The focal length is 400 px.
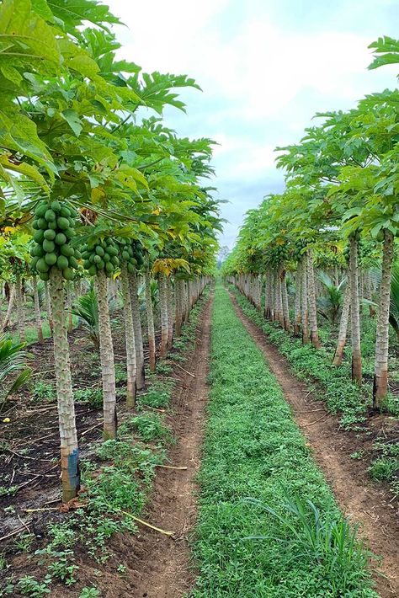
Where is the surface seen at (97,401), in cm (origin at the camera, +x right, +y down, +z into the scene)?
(-200, 200, 791)

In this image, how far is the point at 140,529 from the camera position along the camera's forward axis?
4477 mm

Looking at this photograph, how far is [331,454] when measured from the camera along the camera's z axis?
20.7 ft

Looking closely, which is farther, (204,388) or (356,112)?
(204,388)

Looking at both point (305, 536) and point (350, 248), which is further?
point (350, 248)

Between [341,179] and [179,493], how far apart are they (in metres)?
4.82

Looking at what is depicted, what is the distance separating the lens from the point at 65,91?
2432 mm

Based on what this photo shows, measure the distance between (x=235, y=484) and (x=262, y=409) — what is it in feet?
9.07

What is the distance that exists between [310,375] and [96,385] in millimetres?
5187

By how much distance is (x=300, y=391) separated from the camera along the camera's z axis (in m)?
9.55

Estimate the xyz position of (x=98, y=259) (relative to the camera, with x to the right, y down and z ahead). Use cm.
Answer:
(-131, -51, 527)

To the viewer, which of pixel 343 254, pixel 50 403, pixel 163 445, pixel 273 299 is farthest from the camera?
pixel 273 299

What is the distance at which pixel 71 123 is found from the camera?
6.94ft

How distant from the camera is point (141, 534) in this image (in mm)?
4414

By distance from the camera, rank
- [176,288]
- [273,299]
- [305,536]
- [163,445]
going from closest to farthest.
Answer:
[305,536]
[163,445]
[176,288]
[273,299]

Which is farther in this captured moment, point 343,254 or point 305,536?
point 343,254

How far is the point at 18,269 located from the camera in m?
12.0

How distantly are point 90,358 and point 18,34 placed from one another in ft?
36.3

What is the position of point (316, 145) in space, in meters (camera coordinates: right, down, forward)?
(2.05, -2.70, 7.10)

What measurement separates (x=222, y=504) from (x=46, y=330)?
49.3ft

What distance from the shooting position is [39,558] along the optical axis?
3.57 metres

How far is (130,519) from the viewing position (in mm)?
4422

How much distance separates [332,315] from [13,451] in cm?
1358
